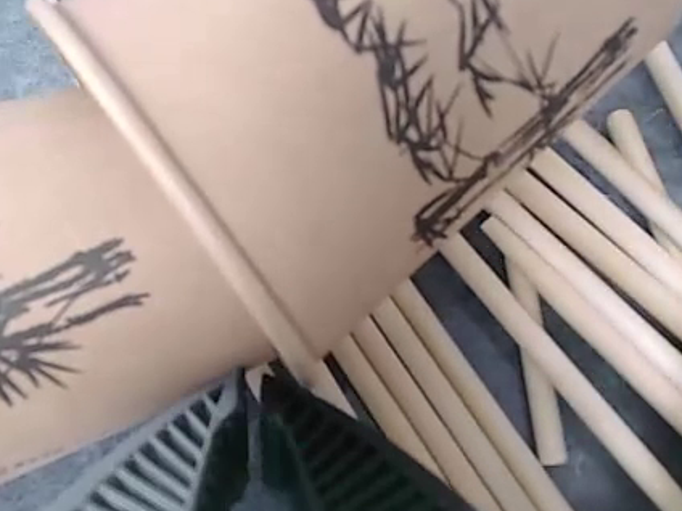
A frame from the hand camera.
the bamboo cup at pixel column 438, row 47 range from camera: 9.9 cm
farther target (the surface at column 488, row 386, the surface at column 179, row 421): the surface at column 488, row 386
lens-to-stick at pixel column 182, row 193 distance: 8.8 cm
